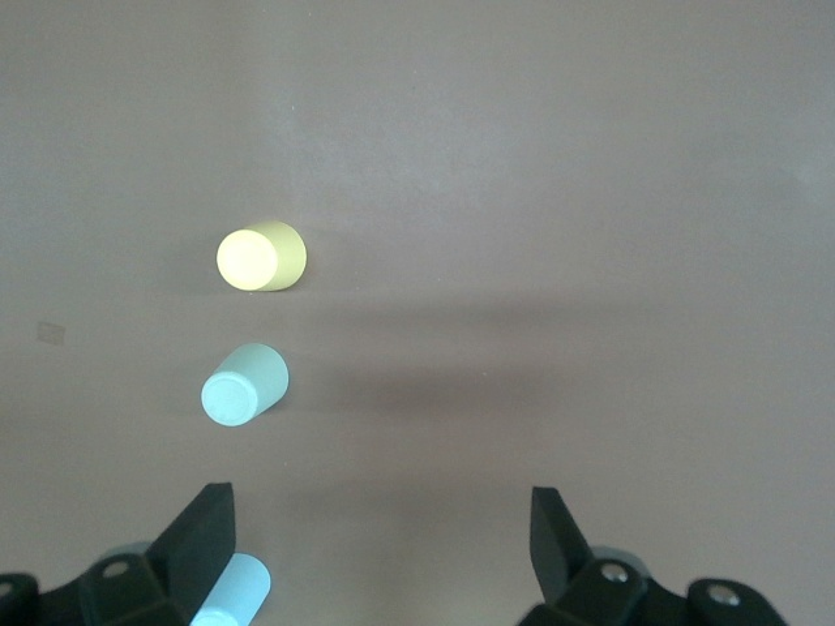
Query: To move the light blue cup @ [251, 381] closer to the middle of the picture, which way would it have to go, left or right? Answer in JSON.
Result: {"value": "right"}
Query: Which of the yellow cup @ [262, 257] or the light blue cup @ [251, 381] survives longer if the picture is cropped downward from its top? Answer in JSON.
Result: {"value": "the light blue cup"}
